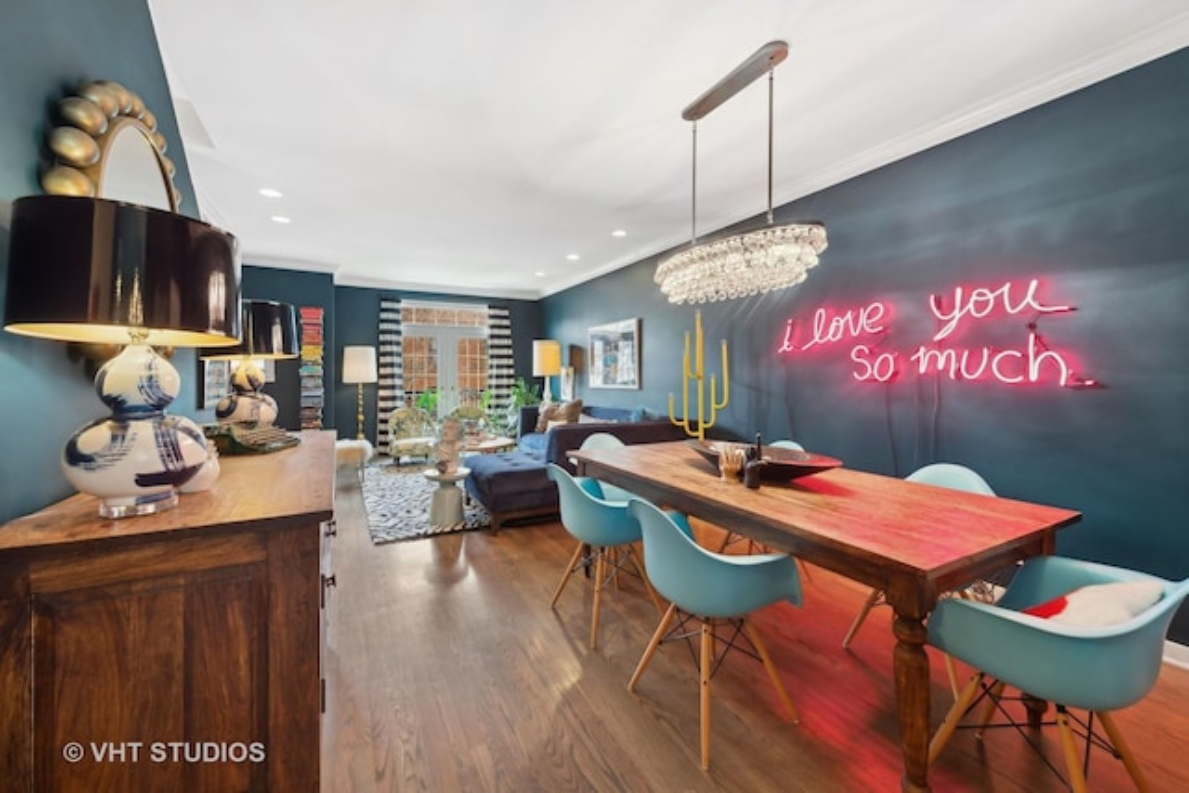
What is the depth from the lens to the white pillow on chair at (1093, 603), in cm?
116.6
